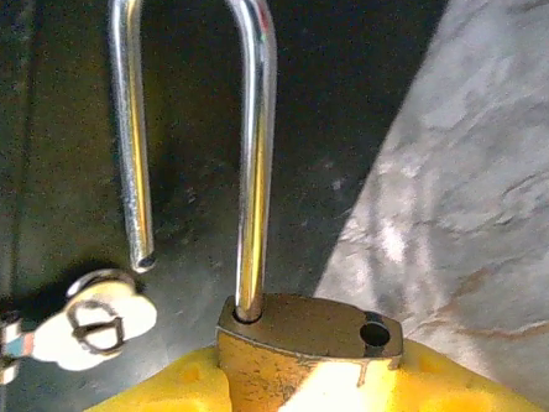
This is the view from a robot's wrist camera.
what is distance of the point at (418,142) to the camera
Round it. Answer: 10 cm.
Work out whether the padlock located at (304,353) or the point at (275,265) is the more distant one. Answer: The point at (275,265).
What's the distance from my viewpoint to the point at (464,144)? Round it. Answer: 9 cm.
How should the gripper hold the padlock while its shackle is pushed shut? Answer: Firmly by the body, clear of the shackle.
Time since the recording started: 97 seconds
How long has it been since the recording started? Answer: 97 seconds.
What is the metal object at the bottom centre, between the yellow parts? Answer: An open padlock.
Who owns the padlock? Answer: Can't tell from the photo.
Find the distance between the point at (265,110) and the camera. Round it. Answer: 6 cm.
